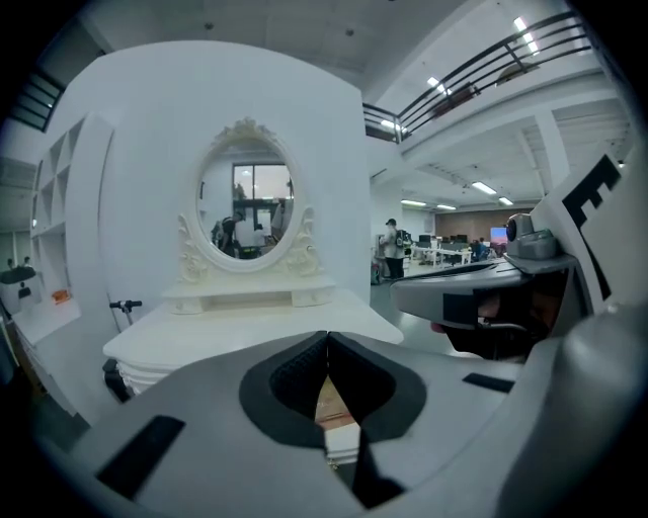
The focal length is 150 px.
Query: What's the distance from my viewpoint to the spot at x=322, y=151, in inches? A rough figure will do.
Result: Approximately 29in.
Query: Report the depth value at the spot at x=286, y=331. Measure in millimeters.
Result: Maybe 527mm.
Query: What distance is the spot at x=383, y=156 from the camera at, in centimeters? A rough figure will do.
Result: It's roughly 254cm from the lens.
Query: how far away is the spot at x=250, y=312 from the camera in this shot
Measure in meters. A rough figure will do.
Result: Somewhere near 0.67m.
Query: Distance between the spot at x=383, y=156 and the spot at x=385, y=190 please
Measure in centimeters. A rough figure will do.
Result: It's about 140cm.
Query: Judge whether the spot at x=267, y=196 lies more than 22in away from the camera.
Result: yep
